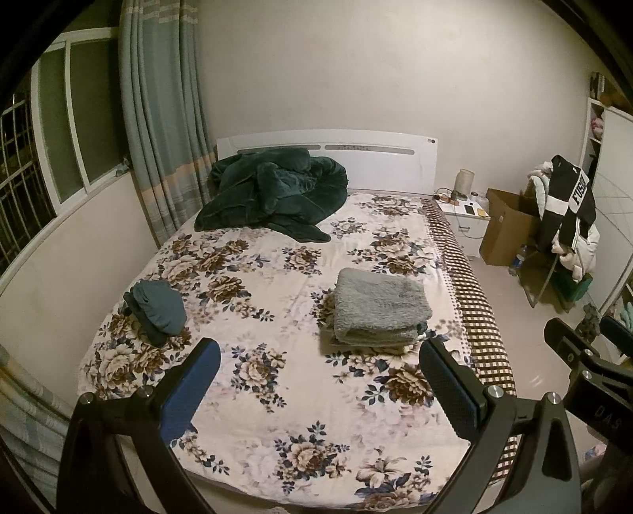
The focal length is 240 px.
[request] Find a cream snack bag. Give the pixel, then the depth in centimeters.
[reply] not in the image
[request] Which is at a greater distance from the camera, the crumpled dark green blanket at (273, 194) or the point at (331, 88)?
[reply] point at (331, 88)
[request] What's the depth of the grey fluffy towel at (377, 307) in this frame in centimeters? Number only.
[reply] 65.5
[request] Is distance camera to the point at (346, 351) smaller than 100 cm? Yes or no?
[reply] yes
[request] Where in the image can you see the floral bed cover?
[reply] (277, 395)
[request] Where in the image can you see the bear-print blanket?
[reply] not found
